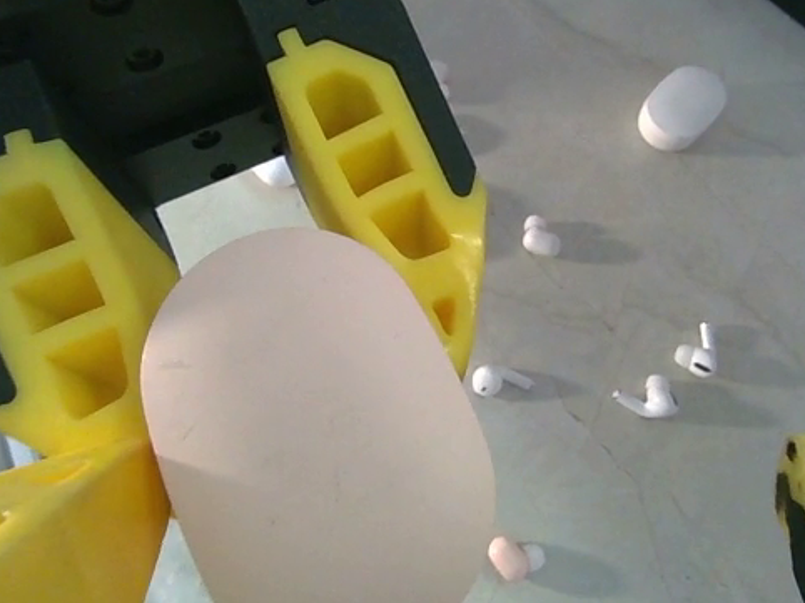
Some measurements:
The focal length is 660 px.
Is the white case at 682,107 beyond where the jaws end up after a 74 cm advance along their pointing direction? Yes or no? no
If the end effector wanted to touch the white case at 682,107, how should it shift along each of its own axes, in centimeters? It's 13.3 cm right, 4.1 cm down and 32.7 cm forward.
